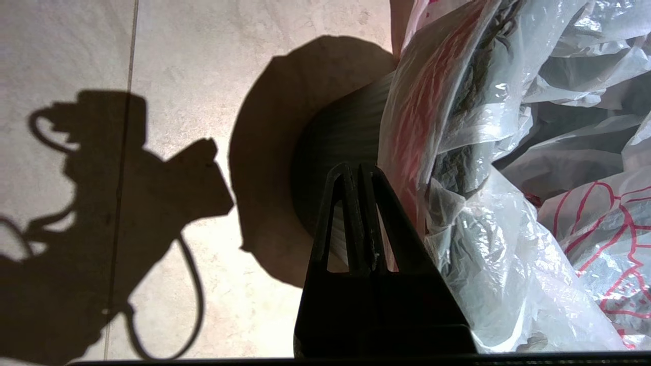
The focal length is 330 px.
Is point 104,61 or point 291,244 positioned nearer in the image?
point 104,61

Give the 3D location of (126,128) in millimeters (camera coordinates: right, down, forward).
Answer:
(-190, -57, 320)

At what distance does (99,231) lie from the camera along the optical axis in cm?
31.9

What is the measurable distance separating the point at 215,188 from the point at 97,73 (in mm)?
150

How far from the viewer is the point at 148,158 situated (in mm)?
329

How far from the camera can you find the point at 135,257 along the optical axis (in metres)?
0.332

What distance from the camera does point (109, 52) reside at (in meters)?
0.309

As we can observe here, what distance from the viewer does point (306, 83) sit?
1.242ft

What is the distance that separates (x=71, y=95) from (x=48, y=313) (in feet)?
0.669

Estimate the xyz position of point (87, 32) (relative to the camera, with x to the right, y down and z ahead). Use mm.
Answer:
(-215, -141, 302)

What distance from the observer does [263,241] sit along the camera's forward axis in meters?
0.378

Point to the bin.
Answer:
(341, 152)

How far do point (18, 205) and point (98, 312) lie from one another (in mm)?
122

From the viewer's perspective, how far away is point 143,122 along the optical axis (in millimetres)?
324

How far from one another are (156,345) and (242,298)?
9.6 centimetres

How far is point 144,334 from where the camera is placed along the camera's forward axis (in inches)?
13.37
